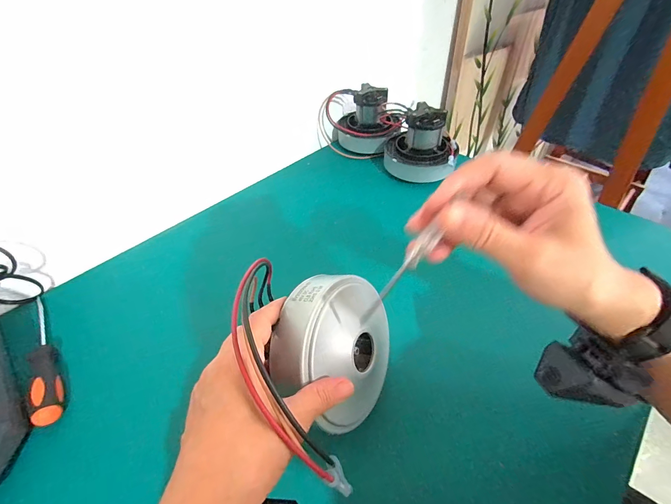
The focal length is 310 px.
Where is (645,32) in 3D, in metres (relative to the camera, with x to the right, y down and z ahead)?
(0.633, -0.449, 0.641)

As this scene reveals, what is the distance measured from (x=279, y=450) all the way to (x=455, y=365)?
0.209m

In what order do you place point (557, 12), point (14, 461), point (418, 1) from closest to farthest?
point (14, 461)
point (418, 1)
point (557, 12)

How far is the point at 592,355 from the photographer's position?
8.22 inches

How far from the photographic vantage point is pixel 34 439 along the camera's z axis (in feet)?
0.964

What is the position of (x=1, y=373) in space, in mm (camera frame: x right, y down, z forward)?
(-332, 121, 313)

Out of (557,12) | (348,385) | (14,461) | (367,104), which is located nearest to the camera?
(348,385)

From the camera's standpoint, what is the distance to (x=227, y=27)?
689mm

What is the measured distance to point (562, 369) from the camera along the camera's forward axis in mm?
208

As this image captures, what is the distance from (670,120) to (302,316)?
102.6 cm

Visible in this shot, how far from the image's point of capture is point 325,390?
0.703ft

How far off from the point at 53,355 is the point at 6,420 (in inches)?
3.16

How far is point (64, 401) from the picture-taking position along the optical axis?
1.054 feet

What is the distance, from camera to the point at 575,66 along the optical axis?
2.421 feet

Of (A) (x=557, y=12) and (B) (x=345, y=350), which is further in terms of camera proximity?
(A) (x=557, y=12)

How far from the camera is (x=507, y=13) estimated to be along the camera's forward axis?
2.715ft

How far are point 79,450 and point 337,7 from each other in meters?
0.912

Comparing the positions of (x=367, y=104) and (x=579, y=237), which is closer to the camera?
(x=579, y=237)

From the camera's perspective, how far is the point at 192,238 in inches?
20.46

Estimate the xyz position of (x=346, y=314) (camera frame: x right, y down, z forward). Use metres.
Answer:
(0.009, 0.050, 0.252)

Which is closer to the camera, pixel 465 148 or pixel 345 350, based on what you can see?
pixel 345 350

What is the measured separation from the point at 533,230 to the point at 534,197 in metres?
0.019

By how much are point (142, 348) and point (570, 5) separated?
1.118m
